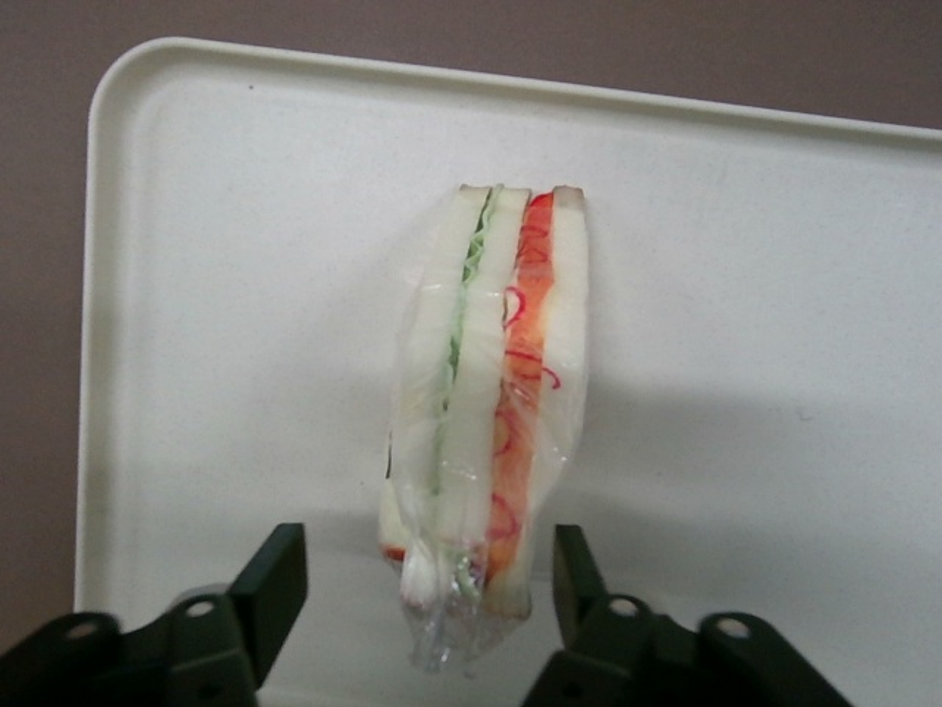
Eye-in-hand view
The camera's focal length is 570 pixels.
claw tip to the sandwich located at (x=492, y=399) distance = 5.0 cm
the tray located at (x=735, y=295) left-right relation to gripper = right
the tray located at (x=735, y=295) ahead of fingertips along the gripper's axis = 6.2 cm
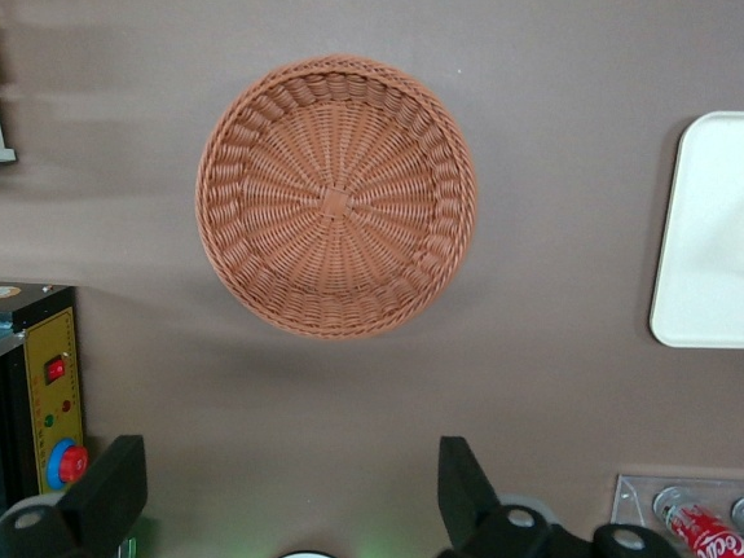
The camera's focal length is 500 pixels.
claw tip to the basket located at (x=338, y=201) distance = 42.7 cm
